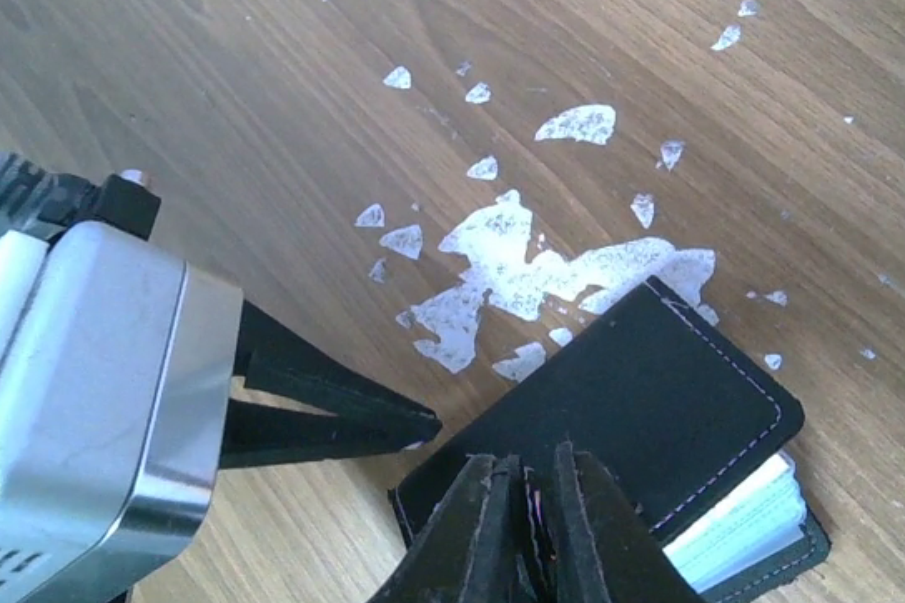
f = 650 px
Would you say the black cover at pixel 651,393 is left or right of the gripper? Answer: Right
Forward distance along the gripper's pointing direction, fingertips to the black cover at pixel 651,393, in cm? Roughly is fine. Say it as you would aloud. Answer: Six centimetres
